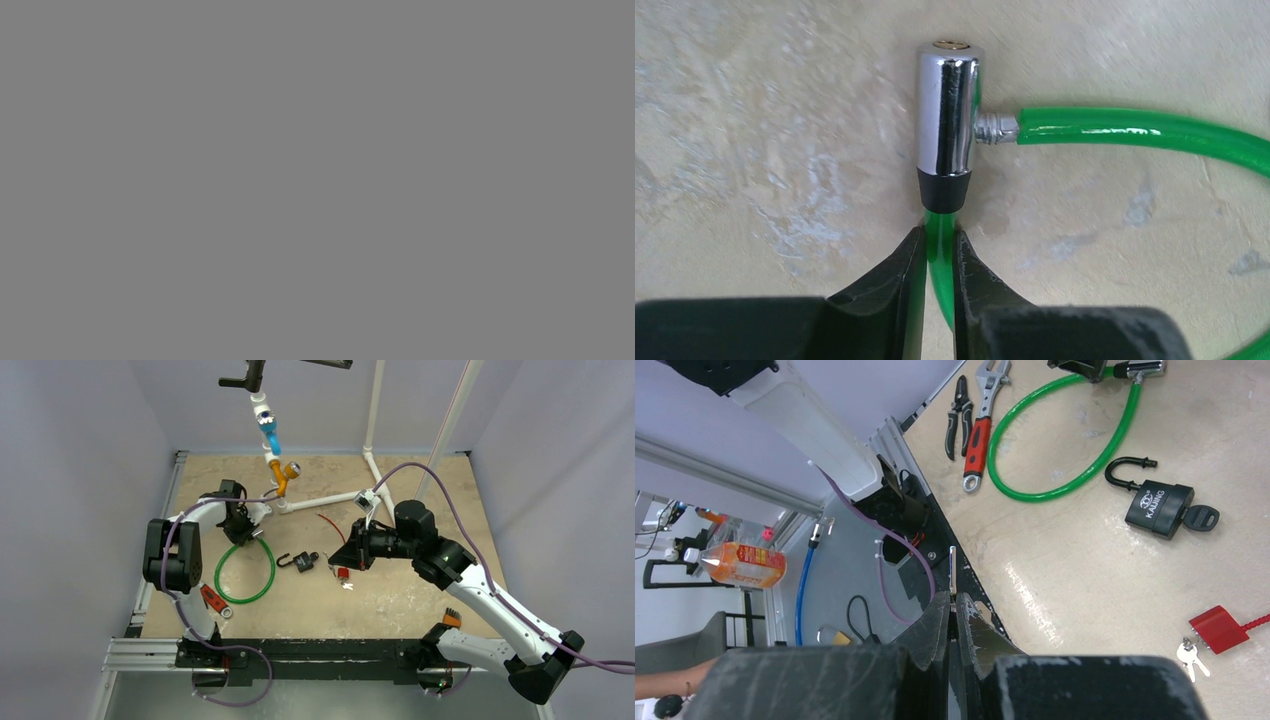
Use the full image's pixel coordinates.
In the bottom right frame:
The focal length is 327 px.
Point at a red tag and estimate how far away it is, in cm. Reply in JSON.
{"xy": [1217, 629], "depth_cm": 28.8}
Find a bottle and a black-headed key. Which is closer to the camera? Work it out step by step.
Bottle: at (736, 564), depth ≈ 74.0 cm
Black-headed key: at (1201, 517), depth ≈ 32.0 cm
Depths: 32.0 < 74.0
Answer: black-headed key
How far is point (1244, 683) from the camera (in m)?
0.287
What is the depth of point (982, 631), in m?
0.093
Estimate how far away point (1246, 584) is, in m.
0.303
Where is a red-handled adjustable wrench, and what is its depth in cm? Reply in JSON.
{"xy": [979, 431], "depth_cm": 54.0}
